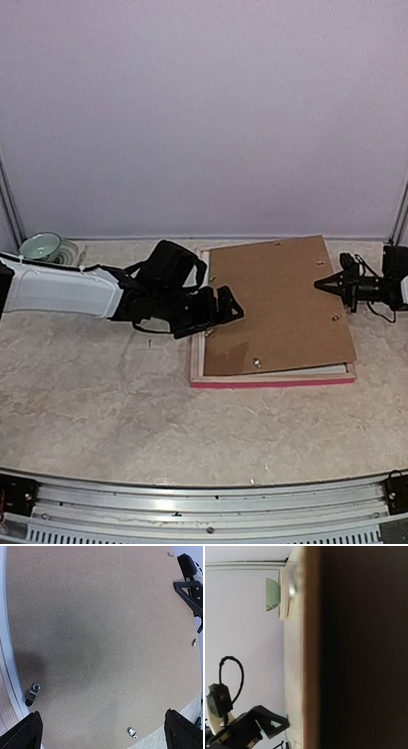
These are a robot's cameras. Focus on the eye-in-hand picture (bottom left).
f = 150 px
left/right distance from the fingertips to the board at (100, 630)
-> Left by 1mm.
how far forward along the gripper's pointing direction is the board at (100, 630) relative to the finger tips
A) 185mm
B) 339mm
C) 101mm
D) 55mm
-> C
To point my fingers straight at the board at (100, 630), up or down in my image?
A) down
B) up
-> B
